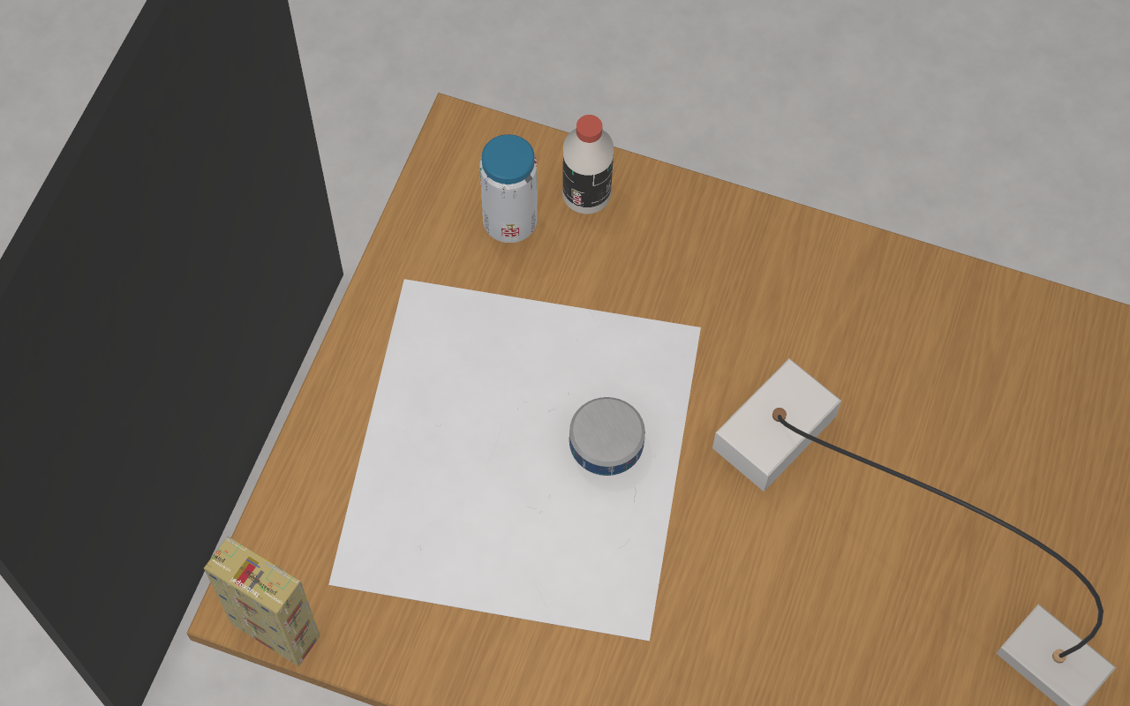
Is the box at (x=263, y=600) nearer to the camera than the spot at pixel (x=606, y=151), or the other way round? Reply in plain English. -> The box at (x=263, y=600) is the nearer one.
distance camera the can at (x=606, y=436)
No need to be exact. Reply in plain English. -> That's 2.1m.
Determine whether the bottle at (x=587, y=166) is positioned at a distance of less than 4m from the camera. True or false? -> true
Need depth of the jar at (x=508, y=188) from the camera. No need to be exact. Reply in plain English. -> Around 2.1m.
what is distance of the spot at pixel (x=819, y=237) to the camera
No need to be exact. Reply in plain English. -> I'd say 2.2m.
